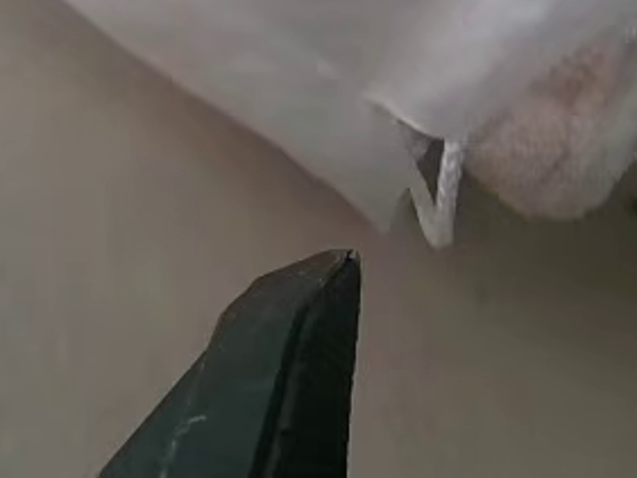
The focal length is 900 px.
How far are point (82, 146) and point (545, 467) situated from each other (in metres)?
0.100

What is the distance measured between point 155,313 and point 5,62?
5.3 centimetres

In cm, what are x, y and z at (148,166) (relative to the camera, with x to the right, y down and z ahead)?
(-2.9, -1.3, 16.5)

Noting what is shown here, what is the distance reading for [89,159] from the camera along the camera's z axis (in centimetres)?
16.4

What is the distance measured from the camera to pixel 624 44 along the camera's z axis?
137 millimetres

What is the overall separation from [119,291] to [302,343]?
3.36 inches

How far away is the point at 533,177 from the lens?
15.1cm

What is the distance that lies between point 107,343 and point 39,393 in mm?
13

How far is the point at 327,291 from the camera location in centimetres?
8.5

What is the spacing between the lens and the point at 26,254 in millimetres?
154

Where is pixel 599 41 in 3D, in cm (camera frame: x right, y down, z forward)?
(4.5, -3.2, 13.7)

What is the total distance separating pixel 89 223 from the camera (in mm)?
159

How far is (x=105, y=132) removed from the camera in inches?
6.53

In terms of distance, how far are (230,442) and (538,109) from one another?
0.097 m

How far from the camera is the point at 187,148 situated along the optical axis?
0.550ft

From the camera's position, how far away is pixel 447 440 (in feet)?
0.517

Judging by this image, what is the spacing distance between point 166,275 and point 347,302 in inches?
2.79

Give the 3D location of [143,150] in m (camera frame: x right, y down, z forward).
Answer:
(-0.030, -0.016, 0.166)
